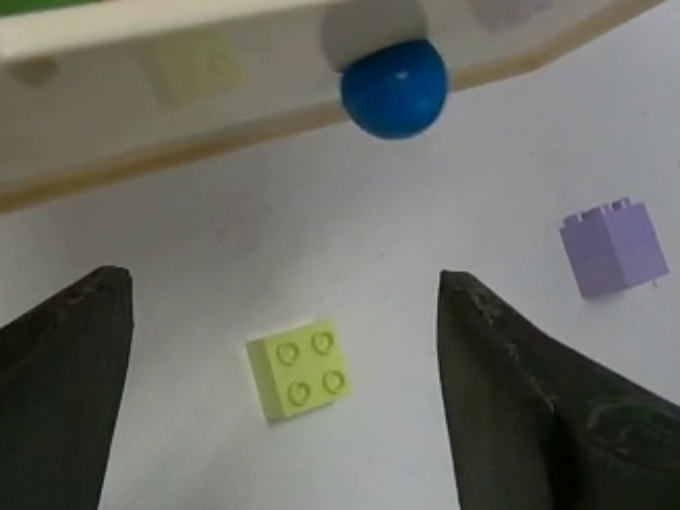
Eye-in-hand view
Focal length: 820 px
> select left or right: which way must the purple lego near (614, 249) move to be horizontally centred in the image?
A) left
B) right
A
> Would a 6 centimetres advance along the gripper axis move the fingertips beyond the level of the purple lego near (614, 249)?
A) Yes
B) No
B
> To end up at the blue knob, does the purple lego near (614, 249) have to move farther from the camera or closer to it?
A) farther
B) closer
B
